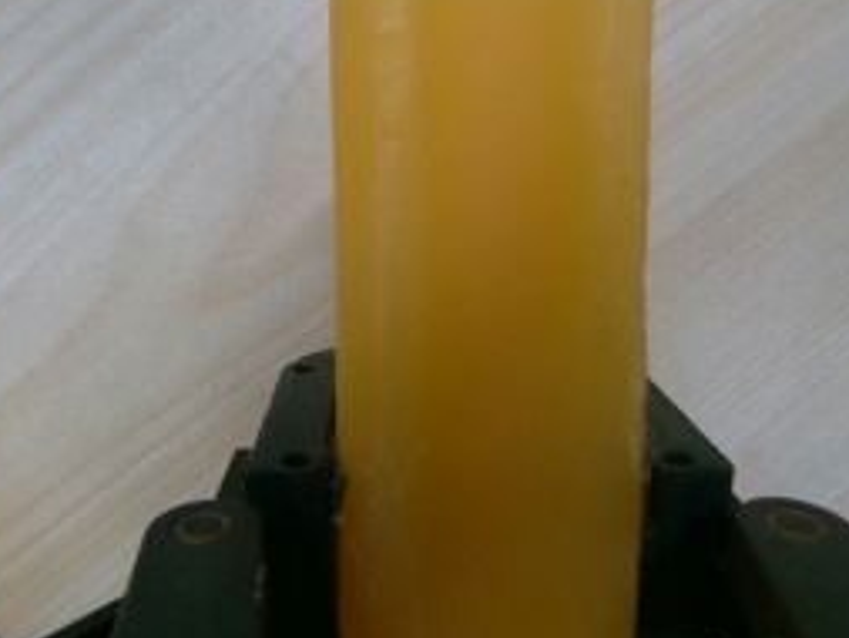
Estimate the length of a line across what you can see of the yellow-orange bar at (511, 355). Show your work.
Real span: about 3.1 cm
Edge pixels: (340, 355), (642, 355)
Apparent span = 642 - 340 = 302 px
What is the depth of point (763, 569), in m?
0.064
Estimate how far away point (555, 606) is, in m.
0.072
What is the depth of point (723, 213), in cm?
16.7
